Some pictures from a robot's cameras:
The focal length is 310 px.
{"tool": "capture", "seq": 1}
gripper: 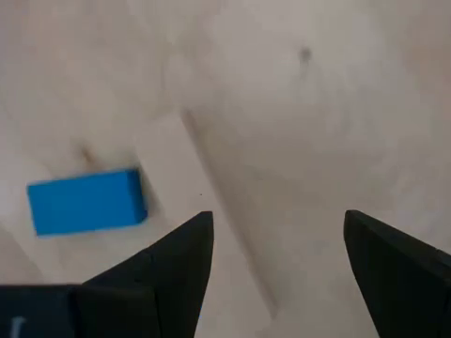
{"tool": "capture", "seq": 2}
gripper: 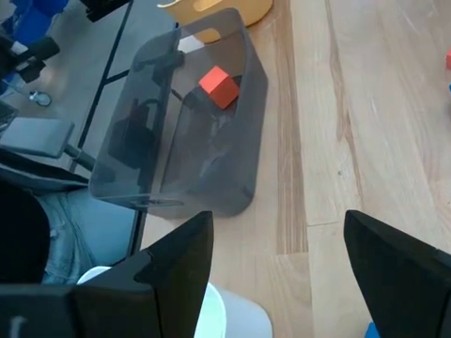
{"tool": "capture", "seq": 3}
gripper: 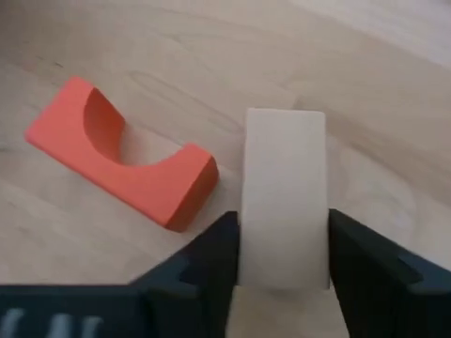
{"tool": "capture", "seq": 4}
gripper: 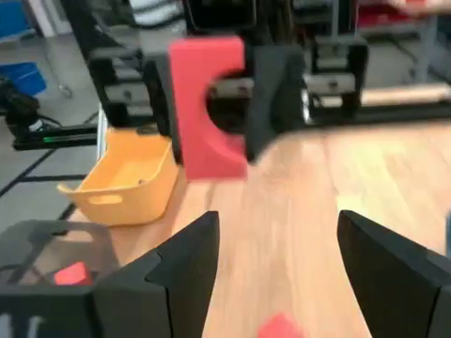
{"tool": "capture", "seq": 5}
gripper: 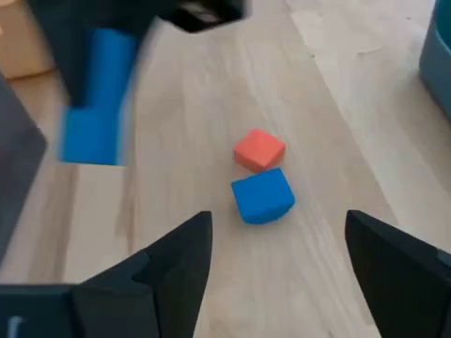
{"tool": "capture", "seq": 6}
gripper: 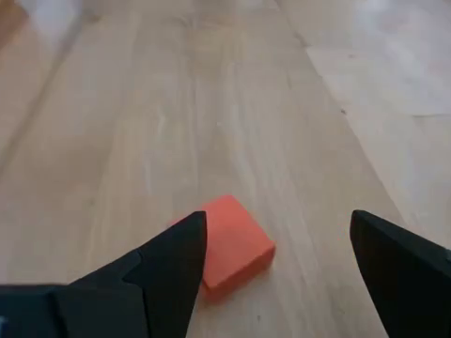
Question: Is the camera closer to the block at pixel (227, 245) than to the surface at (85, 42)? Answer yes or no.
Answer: yes

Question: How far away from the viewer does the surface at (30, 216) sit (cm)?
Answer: 13.8cm

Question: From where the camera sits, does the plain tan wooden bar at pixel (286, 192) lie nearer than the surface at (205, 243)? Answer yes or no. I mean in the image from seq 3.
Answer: no

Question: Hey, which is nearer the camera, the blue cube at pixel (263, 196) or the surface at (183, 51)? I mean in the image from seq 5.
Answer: the blue cube at pixel (263, 196)

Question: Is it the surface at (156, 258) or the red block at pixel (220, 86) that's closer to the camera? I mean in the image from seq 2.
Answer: the surface at (156, 258)

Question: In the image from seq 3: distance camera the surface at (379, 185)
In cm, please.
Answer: 12.5cm

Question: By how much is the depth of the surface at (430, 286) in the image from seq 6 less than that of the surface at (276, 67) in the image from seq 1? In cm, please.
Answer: 8.9cm

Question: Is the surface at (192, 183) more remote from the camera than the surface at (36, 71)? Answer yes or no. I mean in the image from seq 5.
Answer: no

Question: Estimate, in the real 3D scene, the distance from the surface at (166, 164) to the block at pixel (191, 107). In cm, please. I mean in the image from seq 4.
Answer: 32.8cm

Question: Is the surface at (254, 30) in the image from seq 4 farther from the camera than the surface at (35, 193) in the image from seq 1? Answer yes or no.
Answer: yes

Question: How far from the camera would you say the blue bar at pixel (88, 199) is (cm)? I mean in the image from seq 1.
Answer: 16.3cm

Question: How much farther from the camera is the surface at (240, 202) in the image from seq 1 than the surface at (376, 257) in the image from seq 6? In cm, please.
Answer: 7.7cm

